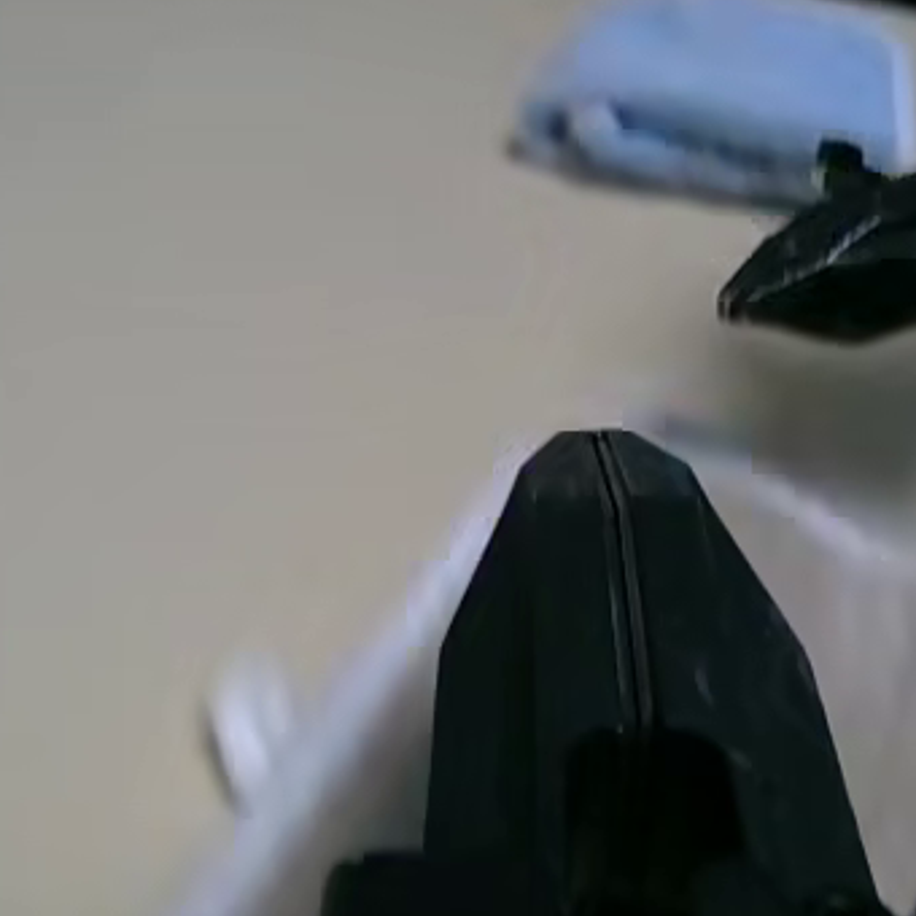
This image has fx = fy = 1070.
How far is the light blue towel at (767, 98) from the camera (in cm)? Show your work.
Physical size ≈ 14.0 cm
Edges: (544, 63), (911, 121)
Size in pixels = √((911 - 544)² + (121 - 63)²) = 372 px
Depth = focal length · physical size / size in pixels = 1070 · 14.0 / 372 = 40.3 cm
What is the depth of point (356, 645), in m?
0.226
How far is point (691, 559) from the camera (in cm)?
9.3
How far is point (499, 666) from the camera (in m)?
0.087
